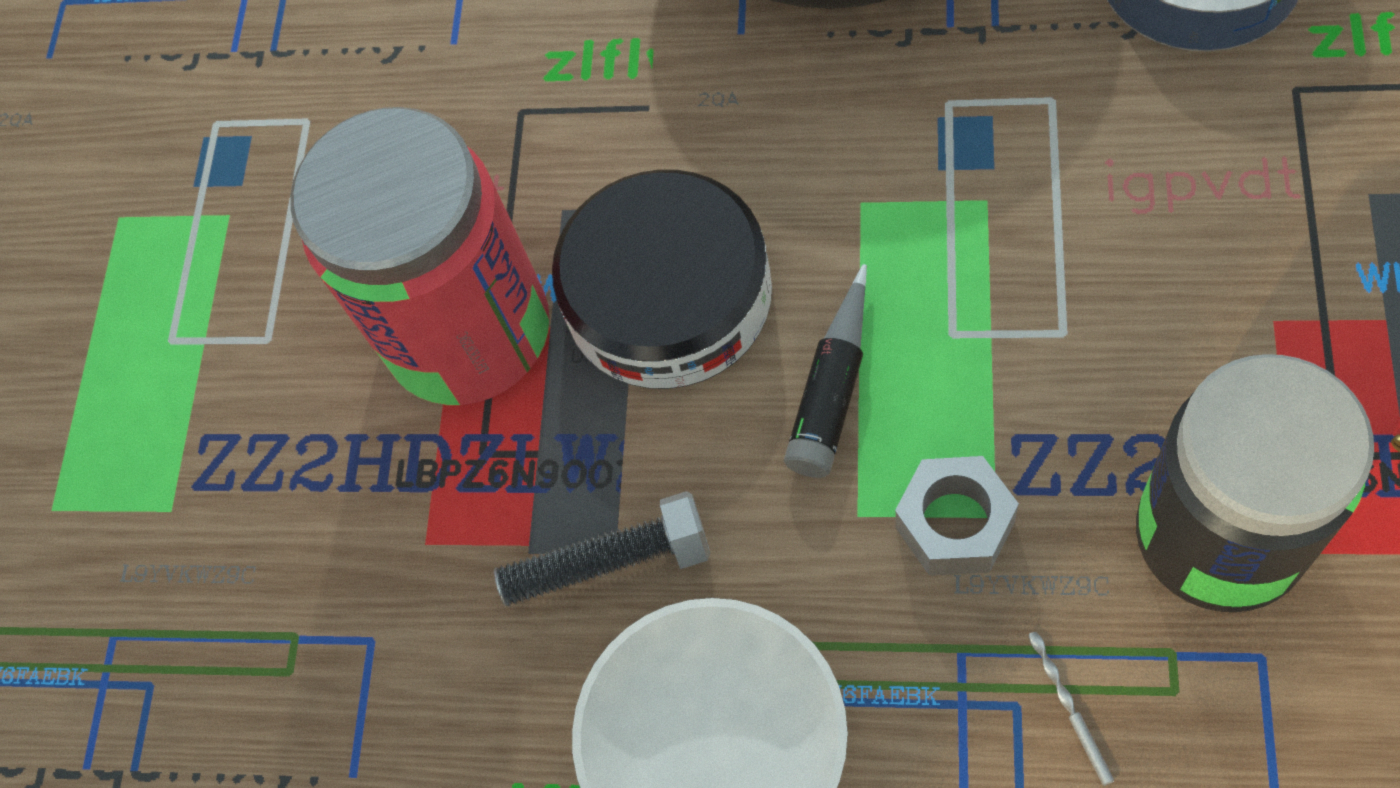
(1) Depth check: which is nearer the camera, the surface at (699, 64) or the nut seen at (968, 484)?
Solution: the nut seen at (968, 484)
(2) Tell me the distance from the camera to the surface at (666, 419).
Solution: roughly 60.9 cm
(3) What is the depth value of the jar seen at (421, 254)?
Solution: roughly 51.7 cm
(4) How far is the bolt seen at (609, 553) from me, looking through this camera?
Solution: roughly 57.1 cm
(5) What's the distance between the jar seen at (421, 254) and the surface at (398, 225)?
Solution: roughly 1.4 cm
(6) Find the real distance, not the image one, between the nut seen at (968, 484) and the bolt seen at (609, 553).
Solution: roughly 13.6 cm
(7) Estimate the camera's range to the surface at (1155, 533).
Solution: roughly 53.0 cm
